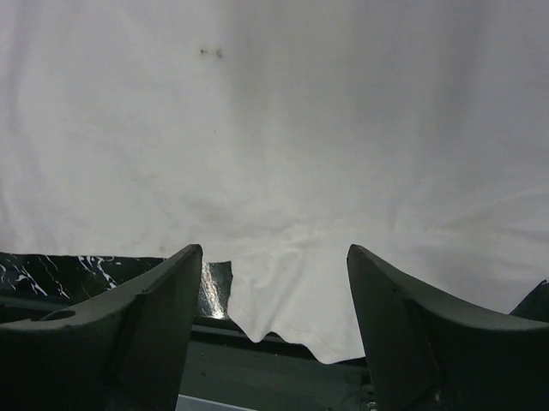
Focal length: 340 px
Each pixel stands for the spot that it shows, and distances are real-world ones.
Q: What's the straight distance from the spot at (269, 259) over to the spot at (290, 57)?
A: ~6 in
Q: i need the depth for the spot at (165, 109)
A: Looks like 9 in.
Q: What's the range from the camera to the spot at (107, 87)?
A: 9 in.
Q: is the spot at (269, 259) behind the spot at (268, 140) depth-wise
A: Yep.
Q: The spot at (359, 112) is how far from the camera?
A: Its depth is about 8 in.
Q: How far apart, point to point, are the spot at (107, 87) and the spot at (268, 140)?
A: Around 5 in.
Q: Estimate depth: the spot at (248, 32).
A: Close to 7 in.
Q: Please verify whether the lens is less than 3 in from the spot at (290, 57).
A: Nope.
